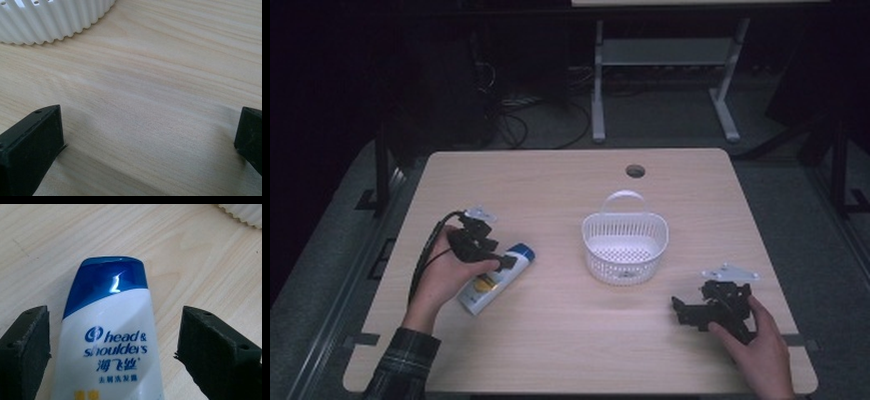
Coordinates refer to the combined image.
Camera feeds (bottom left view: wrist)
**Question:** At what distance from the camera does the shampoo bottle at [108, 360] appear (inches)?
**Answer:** I'd estimate 4.5 in.

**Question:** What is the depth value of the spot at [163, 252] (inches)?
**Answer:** 7.4 in.

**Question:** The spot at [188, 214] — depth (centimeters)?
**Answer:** Maybe 20.8 cm.

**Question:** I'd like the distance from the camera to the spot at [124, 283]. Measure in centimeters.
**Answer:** That's 13.3 cm.

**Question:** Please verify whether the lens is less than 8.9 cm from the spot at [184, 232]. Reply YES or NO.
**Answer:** NO

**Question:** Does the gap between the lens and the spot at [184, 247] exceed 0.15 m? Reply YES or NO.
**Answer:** YES

